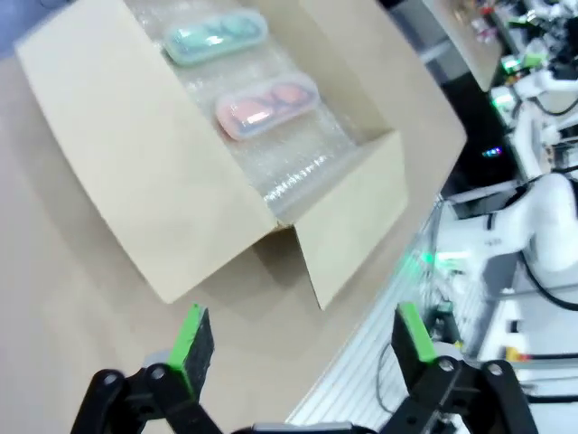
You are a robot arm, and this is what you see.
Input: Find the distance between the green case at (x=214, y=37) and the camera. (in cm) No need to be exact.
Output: 38
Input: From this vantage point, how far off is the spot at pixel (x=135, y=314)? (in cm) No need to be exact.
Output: 31
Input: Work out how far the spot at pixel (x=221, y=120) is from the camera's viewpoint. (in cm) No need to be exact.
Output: 38
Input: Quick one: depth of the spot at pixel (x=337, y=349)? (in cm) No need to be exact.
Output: 44
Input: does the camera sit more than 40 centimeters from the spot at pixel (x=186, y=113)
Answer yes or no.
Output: No.
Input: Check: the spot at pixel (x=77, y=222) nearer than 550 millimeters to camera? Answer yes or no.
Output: Yes.
